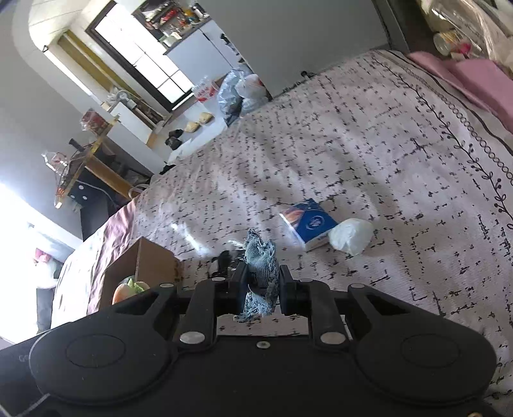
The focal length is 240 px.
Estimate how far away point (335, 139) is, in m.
0.375
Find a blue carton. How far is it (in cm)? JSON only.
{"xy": [309, 223], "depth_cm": 28.5}
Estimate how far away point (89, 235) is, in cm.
123.9
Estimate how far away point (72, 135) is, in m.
1.310
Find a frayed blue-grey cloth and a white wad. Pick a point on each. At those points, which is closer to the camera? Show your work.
Frayed blue-grey cloth: at (261, 266), depth ≈ 12.9 cm
White wad: at (351, 236), depth ≈ 23.4 cm
Compare the depths: 12.9 < 23.4
Closer: frayed blue-grey cloth
